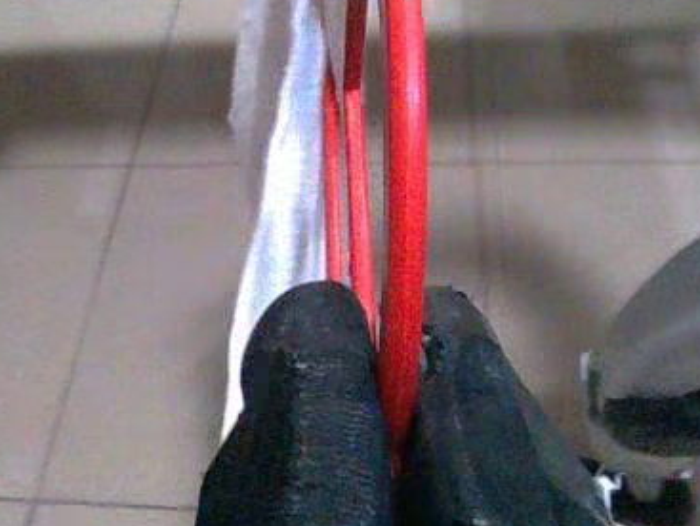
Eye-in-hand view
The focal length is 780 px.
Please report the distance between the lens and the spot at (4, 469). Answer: 93.1 cm
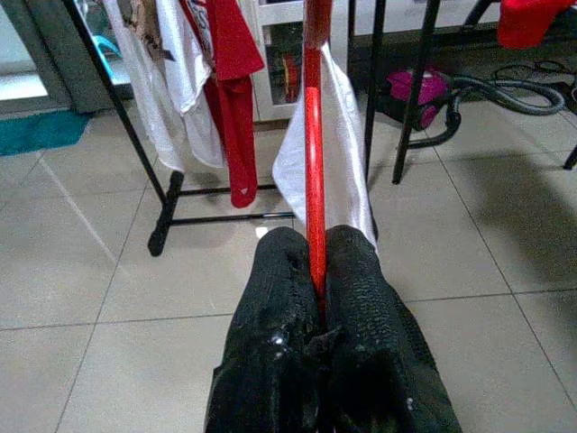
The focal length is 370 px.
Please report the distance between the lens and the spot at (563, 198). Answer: 106.9 cm
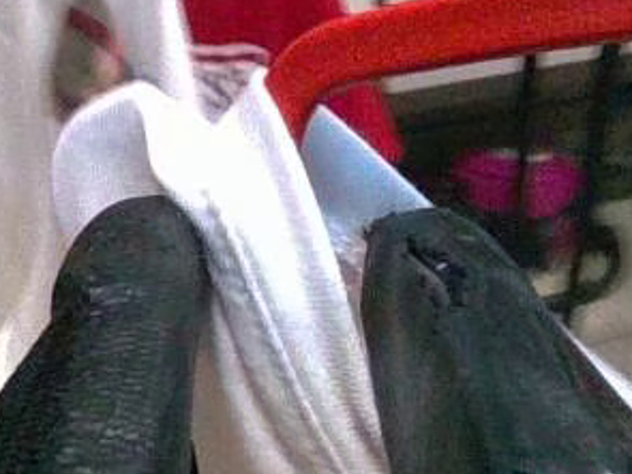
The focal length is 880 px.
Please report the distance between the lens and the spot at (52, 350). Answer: 6.7 cm
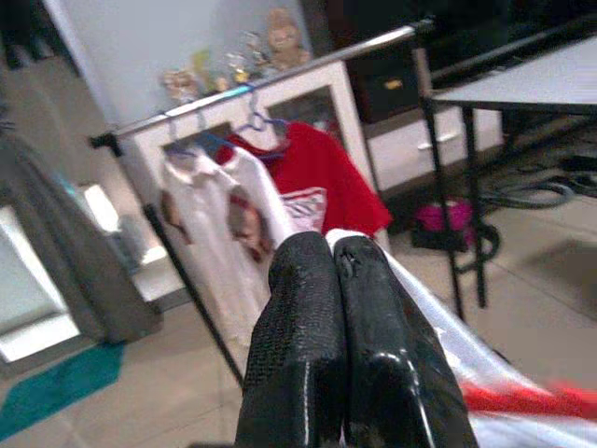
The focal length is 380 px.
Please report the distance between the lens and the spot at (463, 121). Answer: 95.8 cm
